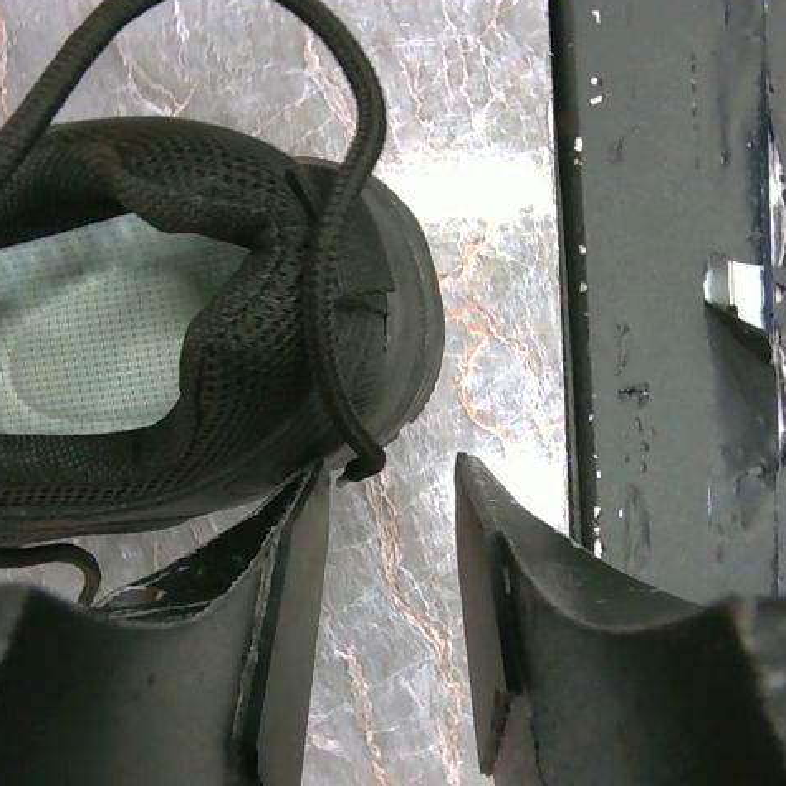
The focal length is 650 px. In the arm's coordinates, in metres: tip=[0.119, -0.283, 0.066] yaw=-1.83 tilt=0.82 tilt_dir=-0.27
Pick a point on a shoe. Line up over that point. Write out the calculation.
Shoe: pixel (129, 318)
Spot straight below the gripper: (392, 439)
Error right in the image: about -0.061 m
Error up in the image: about 0.036 m
Image right, in the arm's axes = (cos(yaw), sin(yaw)) = (cos(-1.83), sin(-1.83)) = (-0.256, -0.967)
Image up, in the arm's axes = (-sin(yaw), cos(yaw)) = (0.967, -0.256)
Move = error right * image right + error up * image up = -0.061 * (-0.256, -0.967) + 0.036 * (0.967, -0.256) = (0.050, 0.050) m
New position = tip + move = (0.119, -0.283) + (0.050, 0.050) = (0.169, -0.233) m
Distance to move = sqrt(0.050^2 + 0.050^2) = 0.071 m
Lined up to begin with (within 0.02 m)? 0.071 >= 0.02, so no
